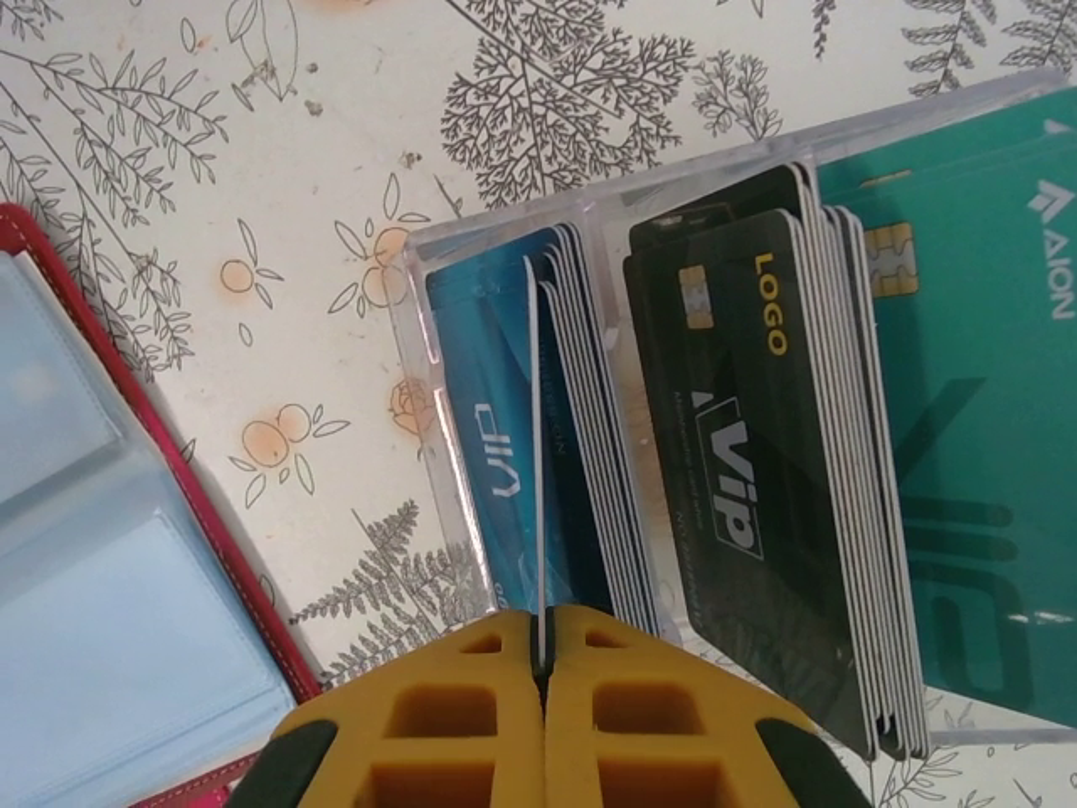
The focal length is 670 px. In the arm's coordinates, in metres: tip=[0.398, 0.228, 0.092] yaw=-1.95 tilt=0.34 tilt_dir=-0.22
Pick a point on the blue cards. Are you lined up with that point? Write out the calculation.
Blue cards: pixel (488, 455)
Spot straight below the gripper: (553, 567)
Gap right in the image ≈ -0.014 m
Gap up in the image ≈ 0.017 m
Image right, in the arm's axes = (cos(yaw), sin(yaw)) = (cos(-1.95), sin(-1.95)) = (-0.370, -0.929)
Image up, in the arm's axes = (-sin(yaw), cos(yaw)) = (0.929, -0.370)
Move = gap right × image right + gap up × image up = -0.014 × (-0.370, -0.929) + 0.017 × (0.929, -0.370) = (0.021, 0.007) m
Goal = tip + move = (0.398, 0.228) + (0.021, 0.007) = (0.419, 0.235) m
Length of the move = √(0.021² + 0.007²) = 0.022 m
Lined up (within 0.02 m)? 0.022 ≥ 0.02, so no
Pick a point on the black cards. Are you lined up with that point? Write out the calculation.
Black cards: pixel (742, 505)
Spot straight below the gripper: (553, 567)
Gap right in the image ≈ 0.034 m
Gap up in the image ≈ 0.012 m
Image right, in the arm's axes = (cos(yaw), sin(yaw)) = (cos(-1.95), sin(-1.95)) = (-0.370, -0.929)
Image up, in the arm's axes = (-sin(yaw), cos(yaw)) = (0.929, -0.370)
Move = gap right × image right + gap up × image up = 0.034 × (-0.370, -0.929) + 0.012 × (0.929, -0.370) = (-0.001, -0.036) m
Goal = tip + move = (0.398, 0.228) + (-0.001, -0.036) = (0.397, 0.192) m
Length of the move = √((-0.001)² + (-0.036)²) = 0.036 m
Lined up (within 0.02 m)? 0.036 ≥ 0.02, so no
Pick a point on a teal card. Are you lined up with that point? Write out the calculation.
Teal card: pixel (985, 419)
Spot straight below the gripper: (553, 567)
Gap right in the image ≈ 0.067 m
Gap up in the image ≈ 0.030 m
Image right, in the arm's axes = (cos(yaw), sin(yaw)) = (cos(-1.95), sin(-1.95)) = (-0.370, -0.929)
Image up, in the arm's axes = (-sin(yaw), cos(yaw)) = (0.929, -0.370)
Move = gap right × image right + gap up × image up = 0.067 × (-0.370, -0.929) + 0.030 × (0.929, -0.370) = (0.003, -0.073) m
Goal = tip + move = (0.398, 0.228) + (0.003, -0.073) = (0.401, 0.155) m
Length of the move = √(0.003² + (-0.073)²) = 0.073 m
Lined up (within 0.02 m)? 0.073 ≥ 0.02, so no
